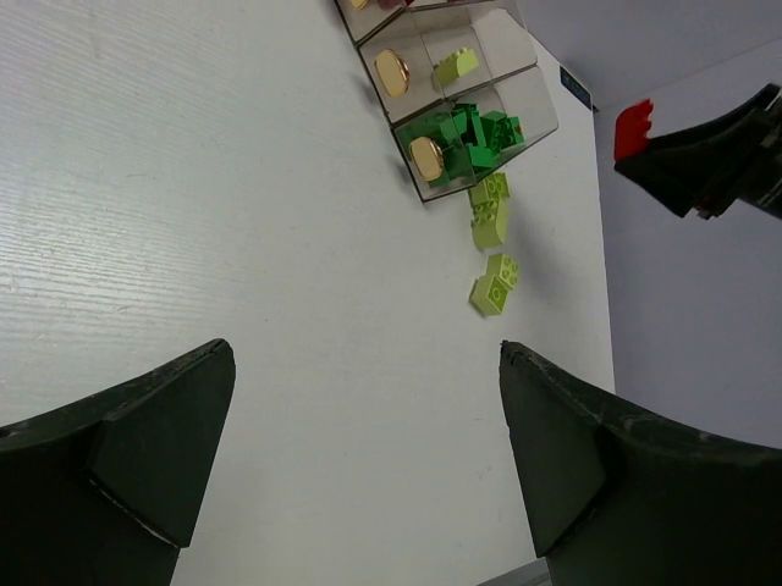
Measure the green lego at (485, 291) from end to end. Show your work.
Physical size ≈ 4.2 cm
Endpoints: (475, 281), (503, 309)
Apparent size = √((503 − 475)² + (309 − 281)²) = 40 px
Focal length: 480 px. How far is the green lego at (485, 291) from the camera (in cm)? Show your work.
Distance = focal length × physical size / apparent size = 480 × 4.2 / 40 = 50.4 cm
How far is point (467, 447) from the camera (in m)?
0.47
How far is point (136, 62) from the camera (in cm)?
30.4
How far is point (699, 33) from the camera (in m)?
0.69
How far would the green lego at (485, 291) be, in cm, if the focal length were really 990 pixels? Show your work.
Distance = focal length × physical size / apparent size = 990 × 4.2 / 40 = 104.0 cm
